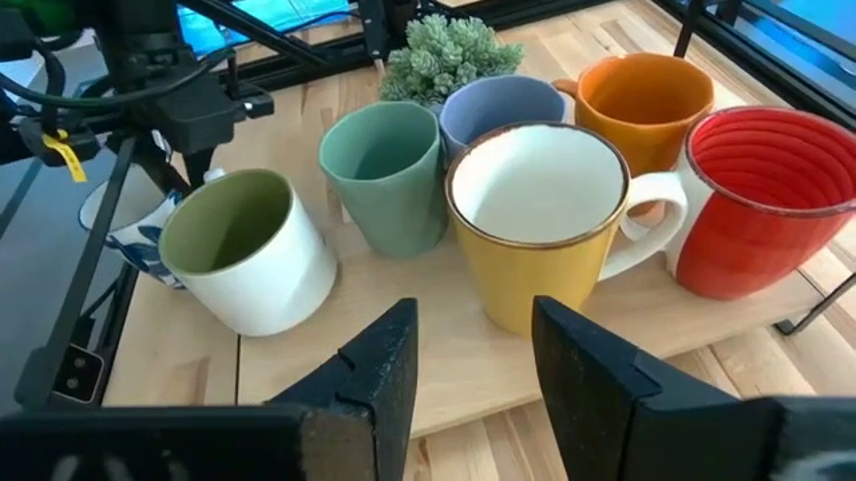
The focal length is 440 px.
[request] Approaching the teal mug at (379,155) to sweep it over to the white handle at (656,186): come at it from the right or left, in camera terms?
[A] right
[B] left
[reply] [B]
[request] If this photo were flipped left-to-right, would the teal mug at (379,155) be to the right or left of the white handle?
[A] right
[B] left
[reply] [A]
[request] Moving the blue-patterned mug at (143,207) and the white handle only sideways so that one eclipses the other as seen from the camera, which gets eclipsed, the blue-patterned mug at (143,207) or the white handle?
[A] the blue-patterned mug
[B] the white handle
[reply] [A]
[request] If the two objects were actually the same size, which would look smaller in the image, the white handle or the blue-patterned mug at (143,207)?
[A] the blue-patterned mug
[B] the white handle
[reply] [A]
